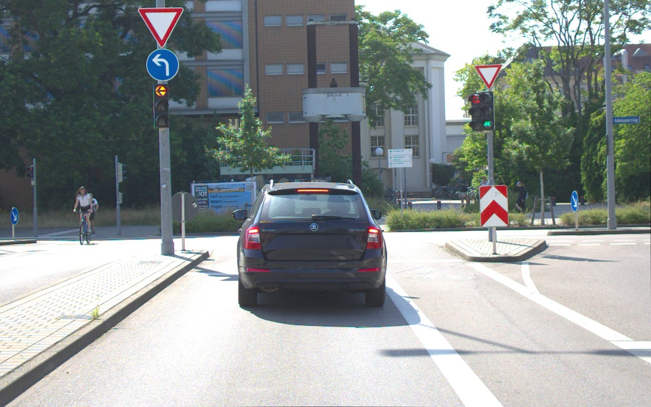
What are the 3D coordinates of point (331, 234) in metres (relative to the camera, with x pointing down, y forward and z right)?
(0.38, 12.81, 0.09)

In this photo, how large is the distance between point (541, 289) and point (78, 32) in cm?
4540

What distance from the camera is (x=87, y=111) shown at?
6013cm

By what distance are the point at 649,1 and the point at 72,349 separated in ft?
226

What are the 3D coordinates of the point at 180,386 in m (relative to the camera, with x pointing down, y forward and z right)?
(1.35, 8.42, -1.04)

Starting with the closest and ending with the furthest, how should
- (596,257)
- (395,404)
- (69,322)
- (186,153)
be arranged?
(395,404), (69,322), (596,257), (186,153)

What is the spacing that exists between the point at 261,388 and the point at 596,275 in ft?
35.4

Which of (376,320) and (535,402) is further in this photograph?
(376,320)

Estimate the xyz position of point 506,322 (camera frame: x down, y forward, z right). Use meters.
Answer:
(1.30, 12.36, 1.95)

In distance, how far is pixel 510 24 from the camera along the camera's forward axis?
75.4 meters

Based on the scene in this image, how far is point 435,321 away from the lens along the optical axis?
12.4m

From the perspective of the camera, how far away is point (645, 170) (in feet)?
176

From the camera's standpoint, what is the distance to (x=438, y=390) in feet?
27.8

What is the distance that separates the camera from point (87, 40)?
189 feet

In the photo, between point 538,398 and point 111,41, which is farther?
point 111,41

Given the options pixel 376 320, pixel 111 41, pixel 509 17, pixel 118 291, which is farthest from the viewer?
pixel 509 17

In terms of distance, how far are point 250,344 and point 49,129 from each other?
1961 inches

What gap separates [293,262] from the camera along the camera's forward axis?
12793 millimetres

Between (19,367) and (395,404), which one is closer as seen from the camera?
(395,404)

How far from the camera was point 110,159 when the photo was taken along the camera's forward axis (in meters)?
60.7

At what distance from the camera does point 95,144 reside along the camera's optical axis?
58666 mm

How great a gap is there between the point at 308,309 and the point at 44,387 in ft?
17.7

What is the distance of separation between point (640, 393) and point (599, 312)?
507 centimetres
